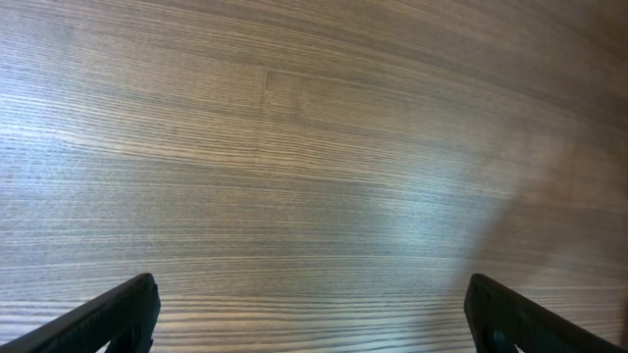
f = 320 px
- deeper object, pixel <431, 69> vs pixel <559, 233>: pixel <559, 233>
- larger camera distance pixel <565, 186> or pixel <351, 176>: pixel <565, 186>
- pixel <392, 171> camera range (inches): 14.3
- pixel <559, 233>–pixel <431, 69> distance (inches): 12.5
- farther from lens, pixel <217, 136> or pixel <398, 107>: pixel <398, 107>
